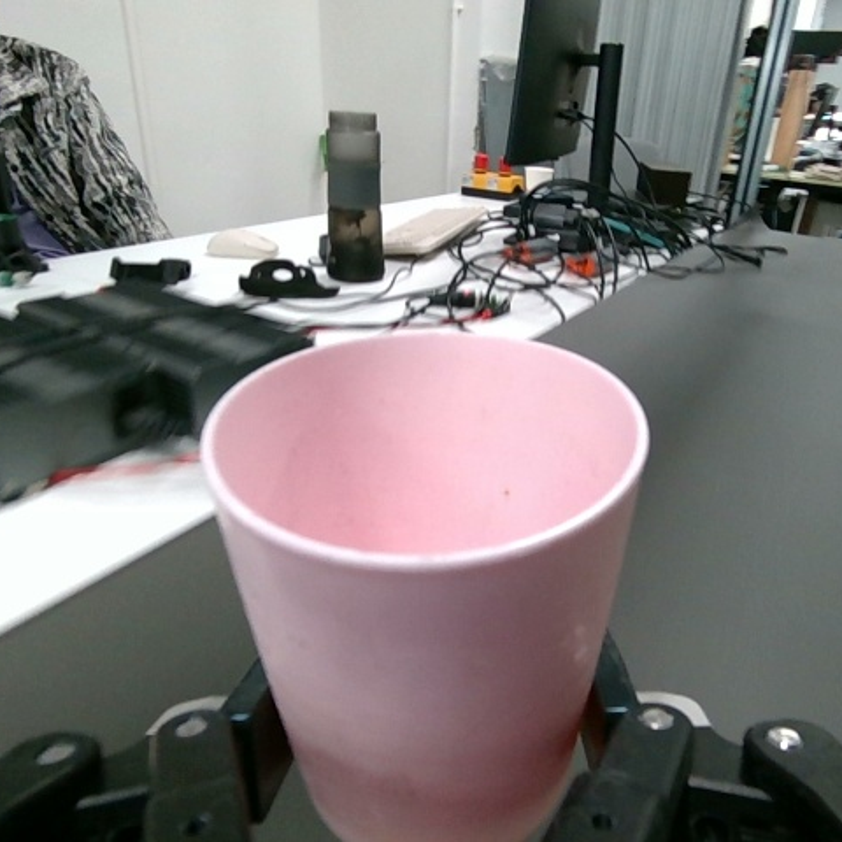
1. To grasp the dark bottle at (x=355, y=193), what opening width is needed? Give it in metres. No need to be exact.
0.07 metres
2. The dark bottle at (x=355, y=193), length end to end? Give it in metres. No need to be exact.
0.21 metres
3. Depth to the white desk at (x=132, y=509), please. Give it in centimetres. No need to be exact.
42 centimetres
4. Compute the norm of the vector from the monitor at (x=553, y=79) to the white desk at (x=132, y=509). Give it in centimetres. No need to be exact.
93 centimetres
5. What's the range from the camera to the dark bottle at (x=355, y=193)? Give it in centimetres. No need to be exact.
88 centimetres
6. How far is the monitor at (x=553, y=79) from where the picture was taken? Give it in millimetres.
1054 millimetres
